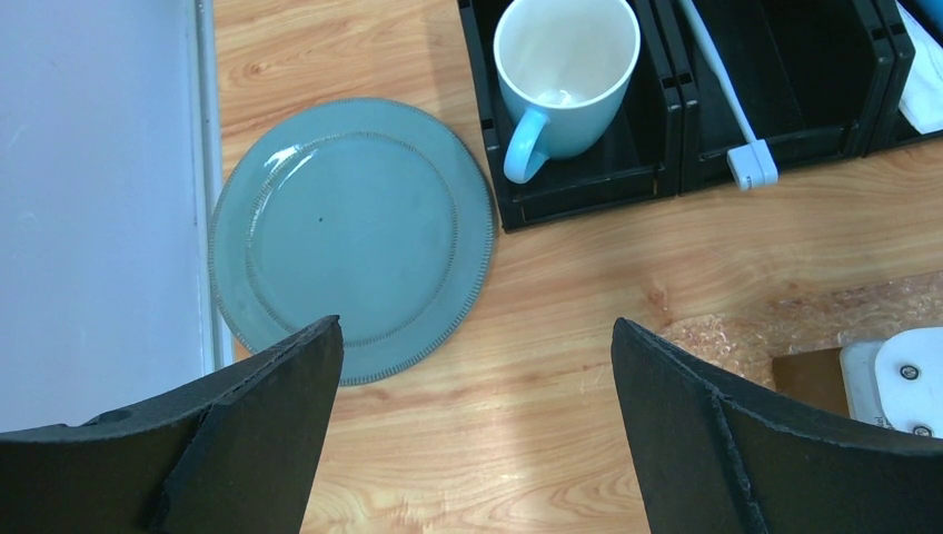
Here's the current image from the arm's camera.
How far must the end effector move forward until its tips are level with the black three-compartment organizer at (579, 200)?
Close to 16.3 centimetres.
Should you shift left or right to be lined up with the pale blue mug?
I'd say right.
Along the approach direction, how far must the gripper still advance to reach the round blue-grey plate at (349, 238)?
Estimated 17.2 centimetres.
The round blue-grey plate, left of the hand or right of it?
Left, that's it.
